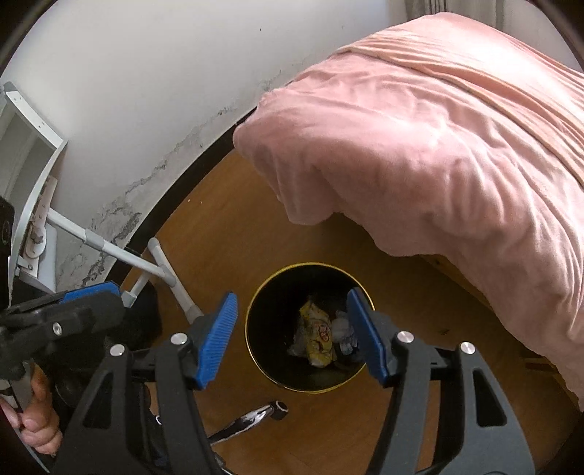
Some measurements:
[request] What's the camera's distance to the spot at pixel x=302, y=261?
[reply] Estimated at 676 mm.
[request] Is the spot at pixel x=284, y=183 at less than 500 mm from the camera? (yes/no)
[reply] yes
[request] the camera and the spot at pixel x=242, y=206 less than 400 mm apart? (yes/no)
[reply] no
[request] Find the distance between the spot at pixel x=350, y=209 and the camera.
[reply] 370 mm from the camera.
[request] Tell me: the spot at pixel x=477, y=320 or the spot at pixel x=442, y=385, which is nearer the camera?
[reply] The spot at pixel x=442, y=385, I think.
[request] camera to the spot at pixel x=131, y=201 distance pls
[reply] I'd say 780 mm.
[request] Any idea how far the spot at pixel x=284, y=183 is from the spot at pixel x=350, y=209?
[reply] I'd say 124 mm.
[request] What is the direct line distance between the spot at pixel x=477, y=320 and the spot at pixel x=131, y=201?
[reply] Estimated: 1326 mm.
